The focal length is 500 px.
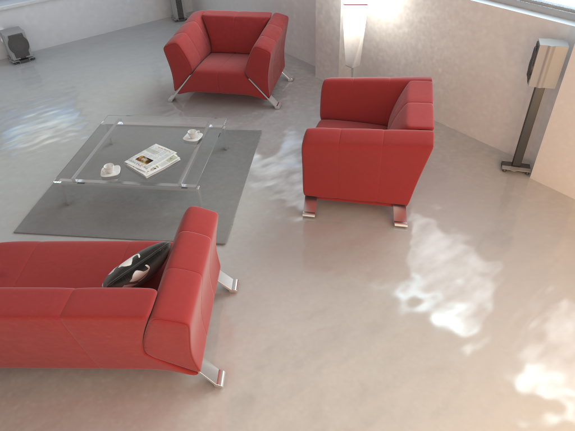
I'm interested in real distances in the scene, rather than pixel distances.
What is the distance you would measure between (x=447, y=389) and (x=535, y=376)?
0.52 metres

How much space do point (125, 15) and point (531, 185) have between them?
6227 mm

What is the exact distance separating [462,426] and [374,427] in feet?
1.48

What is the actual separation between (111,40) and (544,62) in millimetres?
5821

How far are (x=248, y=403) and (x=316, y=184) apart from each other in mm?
1754

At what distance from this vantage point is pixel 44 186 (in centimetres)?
438

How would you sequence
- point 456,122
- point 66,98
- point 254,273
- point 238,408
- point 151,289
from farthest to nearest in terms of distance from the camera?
point 66,98 > point 456,122 > point 254,273 > point 238,408 > point 151,289

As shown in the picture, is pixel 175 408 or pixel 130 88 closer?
pixel 175 408

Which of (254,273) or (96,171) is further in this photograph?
(96,171)

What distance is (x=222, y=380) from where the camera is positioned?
280 cm

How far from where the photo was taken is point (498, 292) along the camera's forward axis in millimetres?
3270

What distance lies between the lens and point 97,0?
7149mm

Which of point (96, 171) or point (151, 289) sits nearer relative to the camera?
point (151, 289)

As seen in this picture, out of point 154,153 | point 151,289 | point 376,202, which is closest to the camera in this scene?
point 151,289

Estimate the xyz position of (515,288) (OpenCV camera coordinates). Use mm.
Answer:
(1505, 484, 3292)

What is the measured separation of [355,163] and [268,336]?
55.3 inches

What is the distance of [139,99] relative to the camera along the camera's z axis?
5.66 meters

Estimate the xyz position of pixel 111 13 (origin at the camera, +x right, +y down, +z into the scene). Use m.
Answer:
(-2.60, -2.99, 7.35)

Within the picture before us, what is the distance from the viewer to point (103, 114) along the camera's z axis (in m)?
5.41

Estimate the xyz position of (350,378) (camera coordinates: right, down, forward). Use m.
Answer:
(0.35, 0.92, 2.82)

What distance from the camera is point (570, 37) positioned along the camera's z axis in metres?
3.71

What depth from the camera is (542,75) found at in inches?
148

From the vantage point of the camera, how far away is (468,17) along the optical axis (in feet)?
14.1
